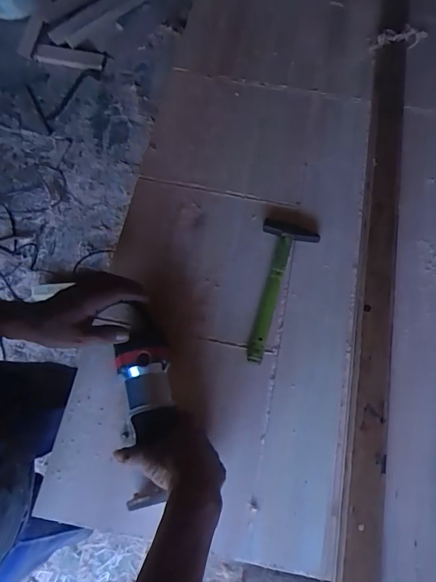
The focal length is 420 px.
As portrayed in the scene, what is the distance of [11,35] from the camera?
1716 millimetres

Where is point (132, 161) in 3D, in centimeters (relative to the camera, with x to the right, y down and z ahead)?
(-32.5, -49.1, 159.2)

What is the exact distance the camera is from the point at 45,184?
153.9cm

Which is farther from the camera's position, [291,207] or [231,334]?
[291,207]

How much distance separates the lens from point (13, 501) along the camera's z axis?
0.475 metres

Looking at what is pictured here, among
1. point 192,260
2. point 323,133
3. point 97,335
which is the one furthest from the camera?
point 323,133

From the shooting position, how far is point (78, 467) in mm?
568

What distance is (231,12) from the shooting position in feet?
5.363

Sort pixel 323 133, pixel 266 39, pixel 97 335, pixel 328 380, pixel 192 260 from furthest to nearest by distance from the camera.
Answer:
pixel 266 39, pixel 323 133, pixel 192 260, pixel 328 380, pixel 97 335

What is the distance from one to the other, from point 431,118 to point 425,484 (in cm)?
64.5

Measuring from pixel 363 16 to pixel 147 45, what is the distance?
1088 mm

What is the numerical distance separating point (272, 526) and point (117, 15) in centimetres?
189.9

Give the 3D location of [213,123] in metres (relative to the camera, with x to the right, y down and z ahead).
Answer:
(-0.008, -0.315, 0.787)

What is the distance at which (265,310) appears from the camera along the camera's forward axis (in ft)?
2.131

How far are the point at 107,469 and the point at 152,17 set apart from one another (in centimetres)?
182.0

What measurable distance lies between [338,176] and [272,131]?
15.5cm

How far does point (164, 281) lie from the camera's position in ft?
2.170

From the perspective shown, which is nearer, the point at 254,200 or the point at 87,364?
the point at 87,364

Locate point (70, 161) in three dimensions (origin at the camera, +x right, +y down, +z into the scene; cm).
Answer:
(-55.5, -48.8, 157.4)

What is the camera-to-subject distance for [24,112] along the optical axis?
63.99 inches

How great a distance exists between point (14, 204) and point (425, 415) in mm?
1459

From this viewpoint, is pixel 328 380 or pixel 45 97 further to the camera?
pixel 45 97

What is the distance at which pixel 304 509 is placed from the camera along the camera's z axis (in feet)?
1.819
